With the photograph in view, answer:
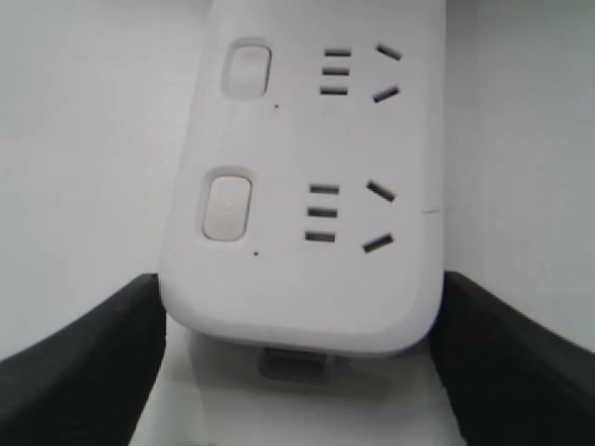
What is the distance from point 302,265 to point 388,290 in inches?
0.82

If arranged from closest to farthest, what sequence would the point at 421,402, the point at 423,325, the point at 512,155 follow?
the point at 423,325 < the point at 421,402 < the point at 512,155

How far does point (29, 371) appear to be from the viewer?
0.076 meters

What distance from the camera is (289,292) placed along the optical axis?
10.8cm

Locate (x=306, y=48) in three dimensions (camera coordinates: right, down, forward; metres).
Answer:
(0.003, -0.044, 0.133)

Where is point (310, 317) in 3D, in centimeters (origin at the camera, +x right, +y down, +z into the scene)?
(0.3, 2.7, 10.6)

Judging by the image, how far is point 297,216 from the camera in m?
0.115

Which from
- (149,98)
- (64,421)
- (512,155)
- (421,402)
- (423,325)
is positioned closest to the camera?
(64,421)

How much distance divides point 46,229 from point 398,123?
4.68 inches

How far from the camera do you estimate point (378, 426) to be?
0.124 metres

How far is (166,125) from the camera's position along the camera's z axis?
0.163 metres

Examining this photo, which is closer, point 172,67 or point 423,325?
point 423,325

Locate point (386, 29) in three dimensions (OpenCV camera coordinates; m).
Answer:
(0.026, -0.050, 0.132)

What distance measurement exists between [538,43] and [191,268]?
0.140m

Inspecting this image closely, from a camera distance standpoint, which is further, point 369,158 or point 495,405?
point 369,158

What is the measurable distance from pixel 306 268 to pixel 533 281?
0.071 m

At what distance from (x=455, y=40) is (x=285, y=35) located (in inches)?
2.66

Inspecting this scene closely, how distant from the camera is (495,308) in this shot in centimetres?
9.7

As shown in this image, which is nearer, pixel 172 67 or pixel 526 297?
pixel 526 297

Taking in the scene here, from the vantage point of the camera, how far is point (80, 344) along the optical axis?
0.276ft

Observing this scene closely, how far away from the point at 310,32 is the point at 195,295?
81mm

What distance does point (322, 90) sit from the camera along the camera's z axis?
0.127 m

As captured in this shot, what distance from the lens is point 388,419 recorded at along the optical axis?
0.125 m
